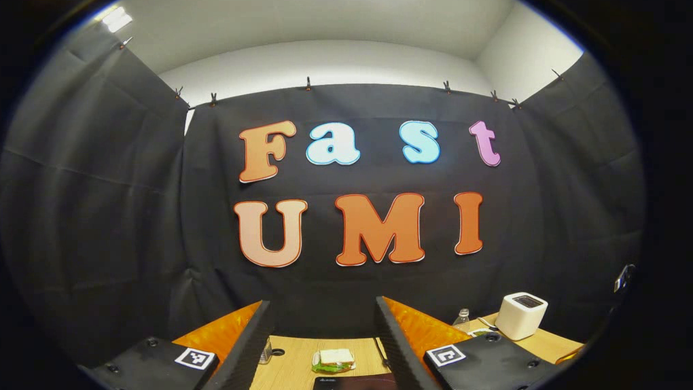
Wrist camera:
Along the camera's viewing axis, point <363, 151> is 95.0 cm out.
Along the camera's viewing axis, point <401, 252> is 86.9 cm out.
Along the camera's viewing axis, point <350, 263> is 85.0 cm out.
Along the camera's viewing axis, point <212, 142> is 95.5 cm out.
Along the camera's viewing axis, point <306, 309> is 81.1 cm out.
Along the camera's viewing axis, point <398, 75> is 166.2 cm out.
